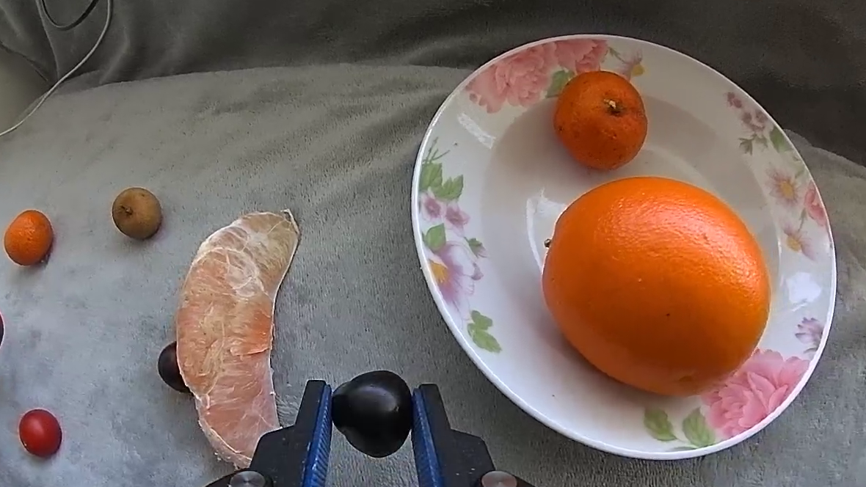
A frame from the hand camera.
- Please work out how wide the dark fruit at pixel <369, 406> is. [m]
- I'd put it at 0.022 m.
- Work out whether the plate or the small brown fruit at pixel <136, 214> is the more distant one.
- The small brown fruit is deeper.
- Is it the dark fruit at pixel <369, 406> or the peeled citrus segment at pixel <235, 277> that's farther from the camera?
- The peeled citrus segment, it's more distant.
